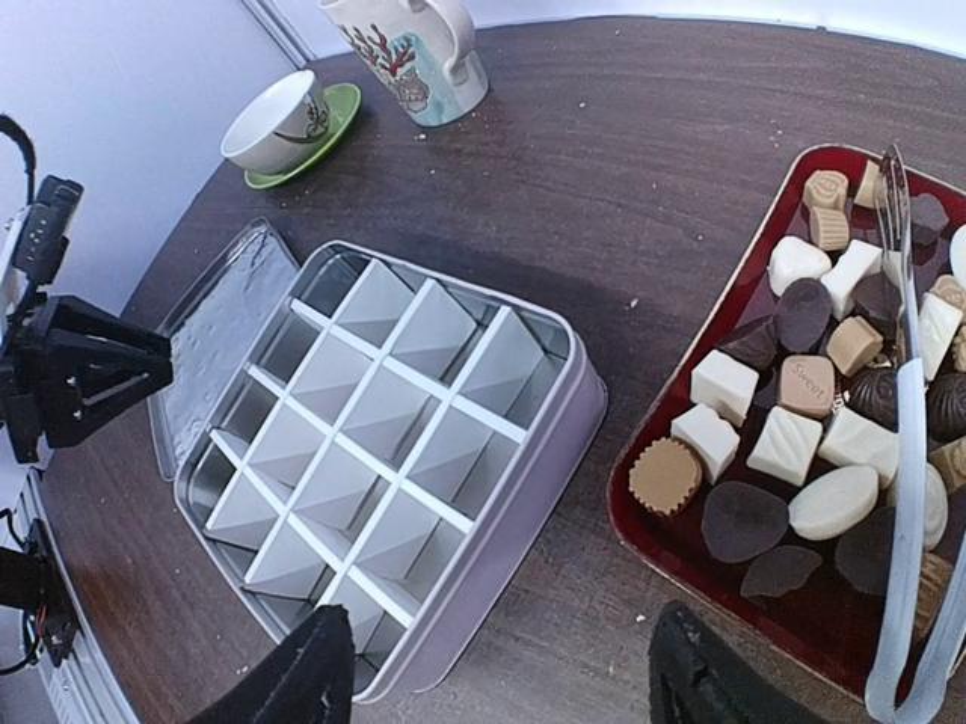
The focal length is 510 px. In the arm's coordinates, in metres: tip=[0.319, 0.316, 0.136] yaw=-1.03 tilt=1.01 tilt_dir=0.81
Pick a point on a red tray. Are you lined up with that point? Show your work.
Red tray: pixel (826, 625)
Where the gripper would land if lowered vertically: (616, 626)
Offset right in the image ≈ 0.087 m
Offset up in the image ≈ -0.014 m
Image right, in the arm's axes = (cos(yaw), sin(yaw)) = (cos(-1.03), sin(-1.03)) = (0.515, -0.857)
Image up, in the arm's axes = (-sin(yaw), cos(yaw)) = (0.857, 0.515)
Move = offset right * image right + offset up * image up = 0.087 * (0.515, -0.857) + (-0.014) * (0.857, 0.515) = (0.033, -0.082) m
New position = tip + move = (0.319, 0.316) + (0.033, -0.082) = (0.352, 0.234) m
Distance to move = sqrt(0.033^2 + (-0.082)^2) = 0.088 m
Lined up (within 0.02 m)? 0.088 >= 0.02, so no
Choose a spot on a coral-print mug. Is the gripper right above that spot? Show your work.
Coral-print mug: pixel (414, 44)
Where the gripper would land if lowered vertically: (616, 626)
Offset right in the image ≈ -0.070 m
Offset up in the image ≈ 0.363 m
Image right, in the arm's axes = (cos(yaw), sin(yaw)) = (cos(-1.03), sin(-1.03)) = (0.515, -0.857)
Image up, in the arm's axes = (-sin(yaw), cos(yaw)) = (0.857, 0.515)
Move = offset right * image right + offset up * image up = -0.070 * (0.515, -0.857) + 0.363 * (0.857, 0.515) = (0.275, 0.247) m
New position = tip + move = (0.319, 0.316) + (0.275, 0.247) = (0.594, 0.563) m
Distance to move = sqrt(0.275^2 + 0.247^2) = 0.370 m
Lined up (within 0.02 m)? 0.370 >= 0.02, so no
